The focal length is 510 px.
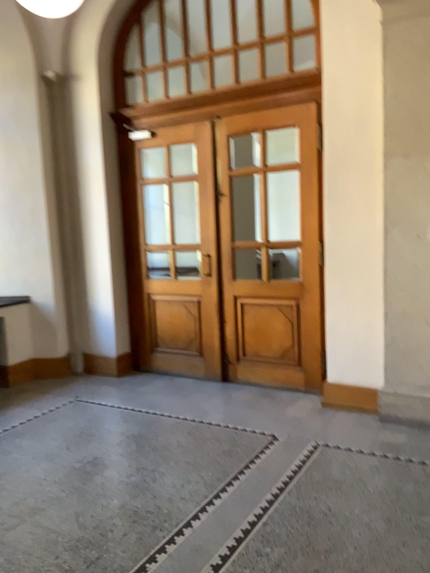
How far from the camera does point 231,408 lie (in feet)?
14.5

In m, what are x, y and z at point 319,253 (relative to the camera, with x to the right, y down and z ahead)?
(0.91, -0.29, 4.49)

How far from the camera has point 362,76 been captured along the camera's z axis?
396 centimetres

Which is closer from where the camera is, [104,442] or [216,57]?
[104,442]

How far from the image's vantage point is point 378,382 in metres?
4.16

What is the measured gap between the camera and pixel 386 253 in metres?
3.98

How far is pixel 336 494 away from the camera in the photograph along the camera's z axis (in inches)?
117

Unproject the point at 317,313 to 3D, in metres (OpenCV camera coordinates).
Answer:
(0.93, 0.24, 4.67)

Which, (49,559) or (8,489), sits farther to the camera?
(8,489)

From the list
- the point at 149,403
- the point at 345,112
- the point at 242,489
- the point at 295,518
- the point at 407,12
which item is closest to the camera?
the point at 295,518

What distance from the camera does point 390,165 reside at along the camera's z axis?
3.86 m

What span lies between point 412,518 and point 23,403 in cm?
342

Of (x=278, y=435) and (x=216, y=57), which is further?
(x=216, y=57)

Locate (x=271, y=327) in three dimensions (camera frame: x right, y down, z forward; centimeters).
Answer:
(55, 40, 496)

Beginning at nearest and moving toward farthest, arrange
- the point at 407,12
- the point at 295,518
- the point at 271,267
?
1. the point at 295,518
2. the point at 407,12
3. the point at 271,267

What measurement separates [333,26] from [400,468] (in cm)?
330

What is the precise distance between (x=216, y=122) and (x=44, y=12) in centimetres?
209

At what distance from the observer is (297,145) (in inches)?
178

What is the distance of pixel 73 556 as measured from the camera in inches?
99.4

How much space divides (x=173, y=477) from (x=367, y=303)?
2083mm

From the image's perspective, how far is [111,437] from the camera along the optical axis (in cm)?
389

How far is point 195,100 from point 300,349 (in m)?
2.61

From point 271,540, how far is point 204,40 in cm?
437
